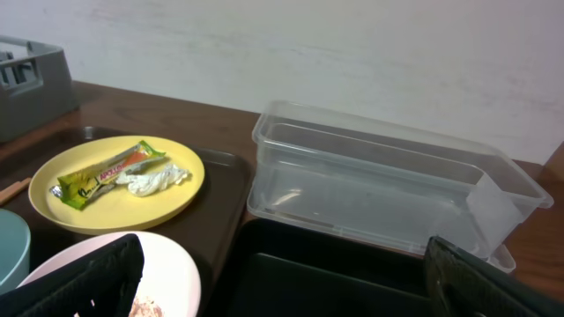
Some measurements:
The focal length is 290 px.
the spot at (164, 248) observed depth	23.7 centimetres.
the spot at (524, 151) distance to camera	61.3 centimetres.
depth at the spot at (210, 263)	27.9 centimetres.
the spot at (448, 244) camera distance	8.8 centimetres.
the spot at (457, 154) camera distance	39.9 centimetres.
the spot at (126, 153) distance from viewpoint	38.1 centimetres.
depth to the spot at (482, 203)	37.6 centimetres.
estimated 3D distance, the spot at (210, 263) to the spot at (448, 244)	23.9 centimetres.
